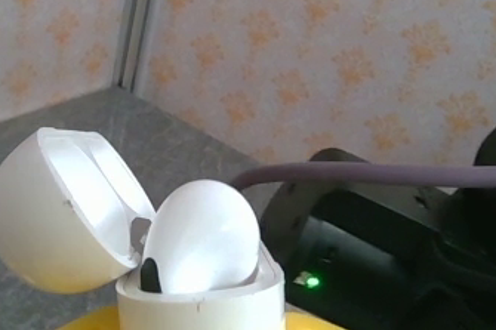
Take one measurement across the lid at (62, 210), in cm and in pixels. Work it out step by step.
Real size ≈ 1.9 cm
Endpoints: (20, 145), (109, 280)
Apparent size = √((109 - 20)² + (280 - 145)²) = 162 px
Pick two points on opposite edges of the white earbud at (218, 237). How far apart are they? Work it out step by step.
Real size ≈ 1.4 cm
Endpoints: (147, 237), (259, 237)
Apparent size = 259 - 147 = 112 px
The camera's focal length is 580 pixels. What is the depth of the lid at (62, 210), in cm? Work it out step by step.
Depth = focal length · real size / apparent size = 580 · 1.9 / 162 = 6.8 cm
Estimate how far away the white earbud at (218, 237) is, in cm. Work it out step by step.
Depth = focal length · real size / apparent size = 580 · 1.4 / 112 = 7.2 cm
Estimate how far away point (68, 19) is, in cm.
80.4
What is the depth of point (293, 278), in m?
0.24
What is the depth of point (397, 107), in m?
0.72
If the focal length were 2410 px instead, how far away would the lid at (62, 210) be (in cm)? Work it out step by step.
Depth = focal length · real size / apparent size = 2410 · 1.9 / 162 = 28.3 cm
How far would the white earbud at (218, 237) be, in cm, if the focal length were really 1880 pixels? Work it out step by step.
Depth = focal length · real size / apparent size = 1880 · 1.4 / 112 = 23.5 cm
